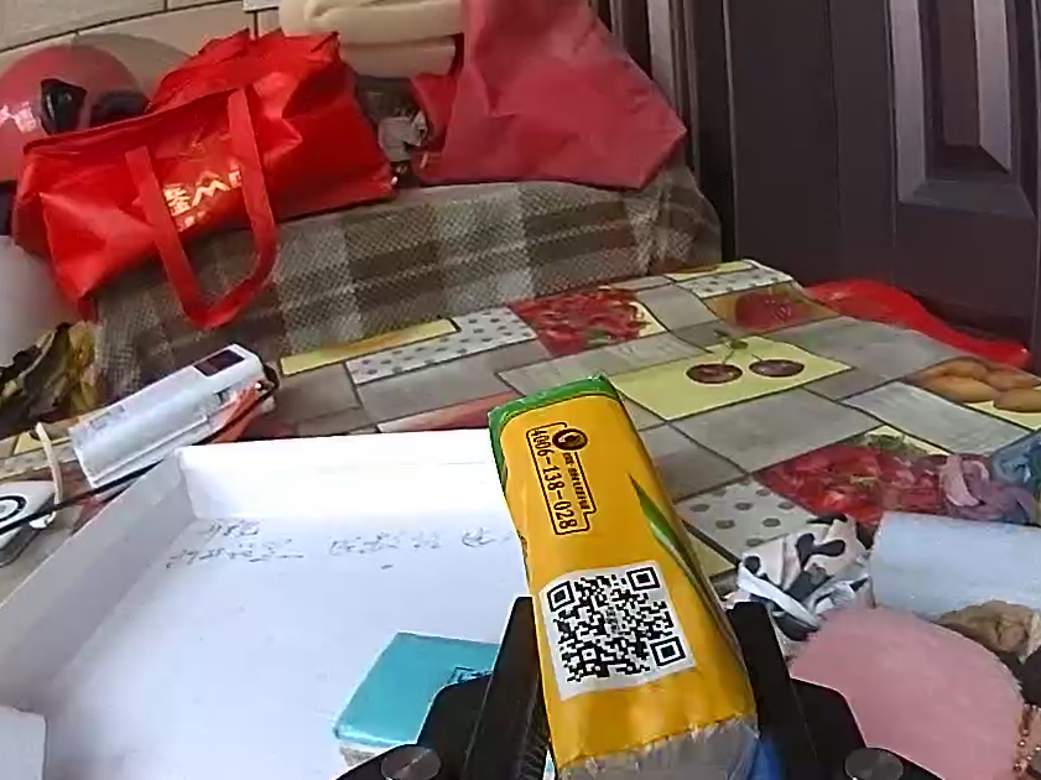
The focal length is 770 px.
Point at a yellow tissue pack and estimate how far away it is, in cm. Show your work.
Position in the image: (615, 576)
Edge pixels: (537, 657), (716, 599)
Apparent span = √((716 − 537)² + (657 − 599)²) = 188 px
Physical span ≈ 2.4 cm
Depth = focal length × physical span ÷ apparent span = 770 × 2.4 ÷ 188 = 9.8 cm
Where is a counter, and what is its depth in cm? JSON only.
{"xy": [956, 427], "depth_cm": 42.7}
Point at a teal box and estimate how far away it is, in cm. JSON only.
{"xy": [411, 681], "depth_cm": 21.0}
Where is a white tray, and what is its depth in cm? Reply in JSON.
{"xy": [250, 576], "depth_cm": 31.4}
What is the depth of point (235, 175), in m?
0.635
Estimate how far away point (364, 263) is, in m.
0.755
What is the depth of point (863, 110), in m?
0.916
